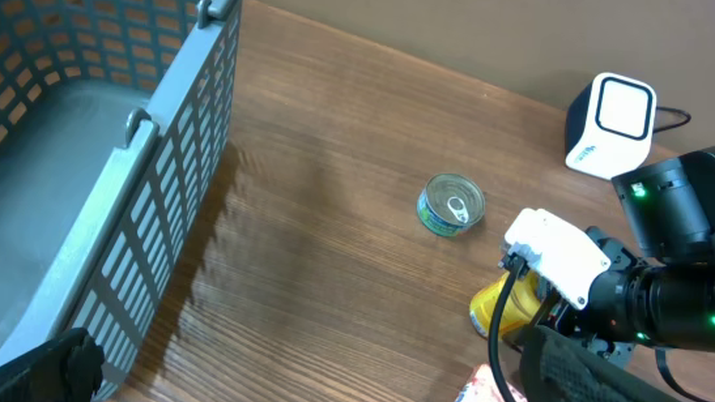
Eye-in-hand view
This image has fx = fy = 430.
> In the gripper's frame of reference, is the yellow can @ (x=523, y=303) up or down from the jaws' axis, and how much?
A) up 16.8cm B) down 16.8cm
B
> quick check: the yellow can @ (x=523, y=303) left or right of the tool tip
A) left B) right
B
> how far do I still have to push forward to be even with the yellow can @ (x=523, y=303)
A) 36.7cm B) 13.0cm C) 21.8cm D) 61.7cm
C
